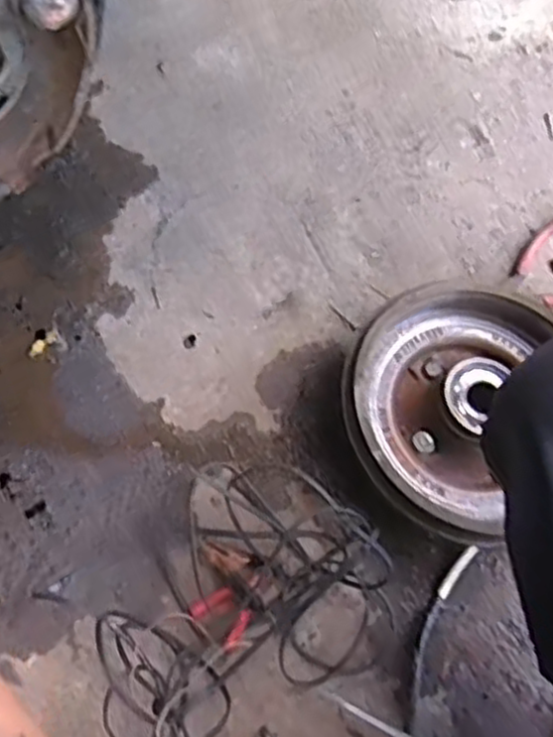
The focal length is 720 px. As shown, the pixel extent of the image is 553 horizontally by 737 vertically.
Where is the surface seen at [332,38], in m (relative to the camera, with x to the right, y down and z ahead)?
(0.076, -0.442, 0.909)

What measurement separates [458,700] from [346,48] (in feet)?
2.417

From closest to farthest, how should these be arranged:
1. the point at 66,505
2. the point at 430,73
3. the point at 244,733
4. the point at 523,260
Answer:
the point at 244,733 < the point at 66,505 < the point at 523,260 < the point at 430,73

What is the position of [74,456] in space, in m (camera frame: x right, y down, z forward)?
(-0.198, 0.084, 0.712)

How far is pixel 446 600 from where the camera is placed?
26.50 inches

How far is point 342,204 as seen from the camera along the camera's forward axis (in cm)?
81.2

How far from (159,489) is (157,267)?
23.7 centimetres

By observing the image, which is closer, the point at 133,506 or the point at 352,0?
the point at 133,506

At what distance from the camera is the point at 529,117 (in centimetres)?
87.1

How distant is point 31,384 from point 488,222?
53.1 centimetres

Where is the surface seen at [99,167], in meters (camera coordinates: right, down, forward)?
(-0.213, -0.243, 0.825)

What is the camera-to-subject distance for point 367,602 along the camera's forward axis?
2.181 ft

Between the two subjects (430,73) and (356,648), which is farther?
(430,73)

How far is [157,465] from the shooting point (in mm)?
711

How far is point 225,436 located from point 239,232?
231mm

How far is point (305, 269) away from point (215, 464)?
235 millimetres

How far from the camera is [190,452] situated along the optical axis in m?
0.715

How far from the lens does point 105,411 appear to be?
72.7cm

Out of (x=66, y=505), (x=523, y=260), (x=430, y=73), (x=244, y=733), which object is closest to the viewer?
(x=244, y=733)

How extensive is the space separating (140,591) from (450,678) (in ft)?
0.882

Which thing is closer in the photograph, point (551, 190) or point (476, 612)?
point (476, 612)

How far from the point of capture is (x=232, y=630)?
64.2 cm

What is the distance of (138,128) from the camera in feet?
2.779
